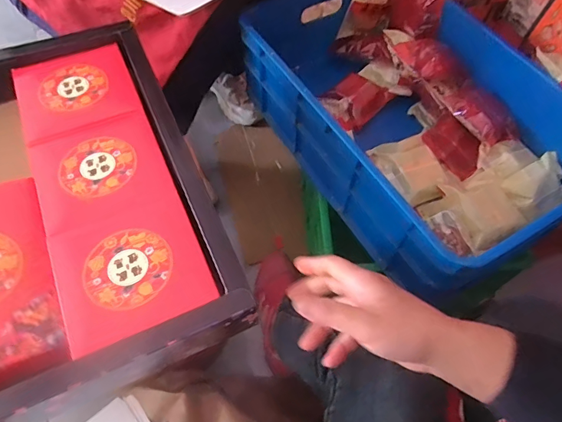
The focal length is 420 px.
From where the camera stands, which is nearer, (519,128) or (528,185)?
(528,185)

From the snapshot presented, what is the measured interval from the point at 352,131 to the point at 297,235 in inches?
12.03

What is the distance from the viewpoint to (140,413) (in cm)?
60.6

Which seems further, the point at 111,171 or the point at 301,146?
the point at 301,146

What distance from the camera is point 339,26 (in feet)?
2.550

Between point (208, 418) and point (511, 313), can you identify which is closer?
point (511, 313)

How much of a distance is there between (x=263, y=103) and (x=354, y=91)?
164 mm

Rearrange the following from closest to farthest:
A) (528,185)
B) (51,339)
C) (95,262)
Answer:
(51,339), (95,262), (528,185)

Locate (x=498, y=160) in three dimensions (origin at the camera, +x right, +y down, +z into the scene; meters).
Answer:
(0.350, -0.081, 0.656)

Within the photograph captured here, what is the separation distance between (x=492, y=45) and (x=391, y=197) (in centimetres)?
36.0

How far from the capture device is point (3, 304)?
0.369 m

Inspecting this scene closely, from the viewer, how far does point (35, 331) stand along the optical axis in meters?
0.358

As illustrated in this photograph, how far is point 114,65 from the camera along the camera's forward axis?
540 millimetres

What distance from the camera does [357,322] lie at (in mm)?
300

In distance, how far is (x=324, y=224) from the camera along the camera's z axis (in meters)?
0.663

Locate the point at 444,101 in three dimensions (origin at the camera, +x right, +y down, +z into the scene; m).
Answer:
(0.274, -0.181, 0.687)

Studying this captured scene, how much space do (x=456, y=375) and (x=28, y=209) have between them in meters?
0.417

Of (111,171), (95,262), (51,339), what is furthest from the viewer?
(111,171)

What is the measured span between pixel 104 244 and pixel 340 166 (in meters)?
0.329

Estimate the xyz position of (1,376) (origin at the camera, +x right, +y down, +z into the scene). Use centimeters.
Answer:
(-21.8, 13.0, 33.8)

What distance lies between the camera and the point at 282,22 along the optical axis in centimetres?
76.6

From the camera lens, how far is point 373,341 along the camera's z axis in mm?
300

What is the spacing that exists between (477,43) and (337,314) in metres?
0.587
